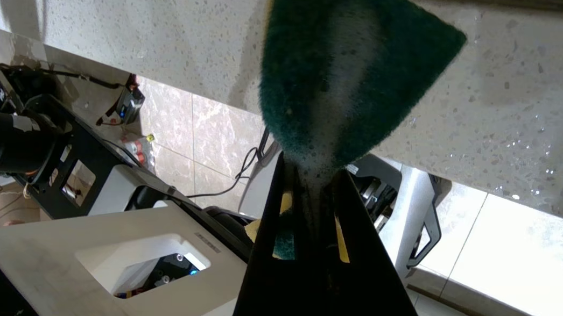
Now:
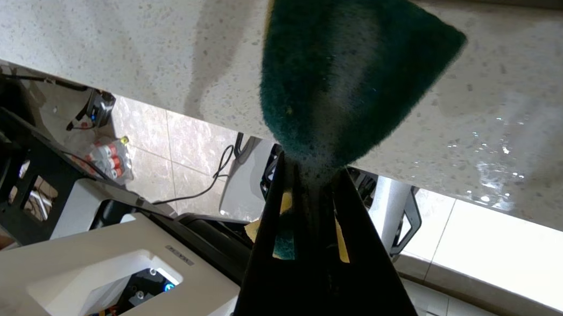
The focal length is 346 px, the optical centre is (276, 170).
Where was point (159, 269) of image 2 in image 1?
[188, 254]
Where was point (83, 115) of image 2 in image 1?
[112, 112]
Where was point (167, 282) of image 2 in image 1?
[193, 268]
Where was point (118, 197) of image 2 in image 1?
[151, 184]
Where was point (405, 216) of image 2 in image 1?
[424, 228]
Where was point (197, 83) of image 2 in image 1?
[244, 75]
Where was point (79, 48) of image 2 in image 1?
[134, 39]
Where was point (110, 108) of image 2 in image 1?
[138, 106]
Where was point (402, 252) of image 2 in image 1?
[419, 266]
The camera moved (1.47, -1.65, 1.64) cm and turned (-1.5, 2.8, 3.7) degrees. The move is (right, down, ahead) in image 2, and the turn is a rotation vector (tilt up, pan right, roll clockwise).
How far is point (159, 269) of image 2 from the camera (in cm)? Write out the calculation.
Match in image 1: (188, 254)
Lens distortion: small
Corrected for the turn = (188, 254) rotated by (1.5, -2.8, -3.7) degrees = (176, 252)
Parallax in x = 176 - 159 = 17 px
Pixels from centre = 176 - 276 = -100 px
Depth = (focal length × move right - pixels from centre × move ahead) / parallax = (346 × 1.47 - (-100) × 1.64) / 17 = (508.62 - (-164)) / 17 = 672.62 / 17 = 39.6 cm
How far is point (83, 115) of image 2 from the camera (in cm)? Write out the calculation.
Match in image 1: (112, 112)
Lens distortion: small
Corrected for the turn = (112, 112) rotated by (1.5, -2.8, -3.7) degrees = (86, 113)
Parallax in x = 86 - 83 = 3 px, too small to triangulate
Depth ≈ 173.3 cm
